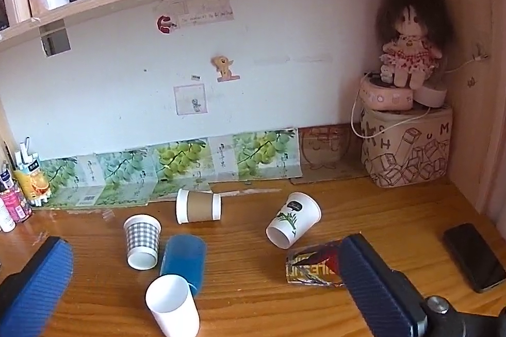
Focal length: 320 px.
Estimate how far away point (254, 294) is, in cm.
45.0
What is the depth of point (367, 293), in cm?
8.7
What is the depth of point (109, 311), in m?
0.46
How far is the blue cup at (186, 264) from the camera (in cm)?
50.6
